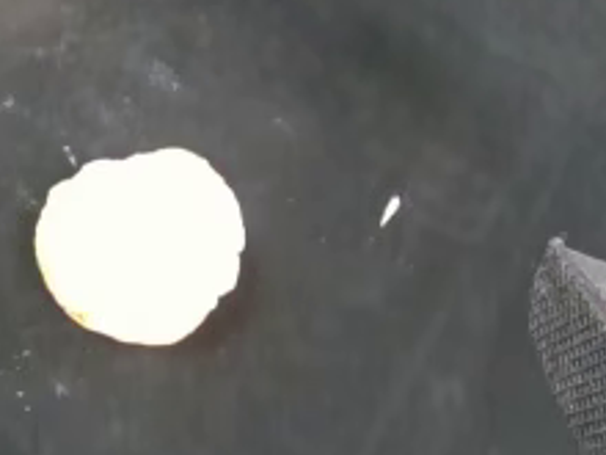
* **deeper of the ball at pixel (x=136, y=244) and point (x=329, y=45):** point (x=329, y=45)
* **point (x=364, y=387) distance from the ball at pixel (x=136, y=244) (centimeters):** 11.6
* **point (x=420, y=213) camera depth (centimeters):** 43.7
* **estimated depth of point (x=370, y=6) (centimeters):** 49.9
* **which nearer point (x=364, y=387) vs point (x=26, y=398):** point (x=26, y=398)
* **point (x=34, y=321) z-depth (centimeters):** 33.1
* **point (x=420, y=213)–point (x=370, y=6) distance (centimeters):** 12.8
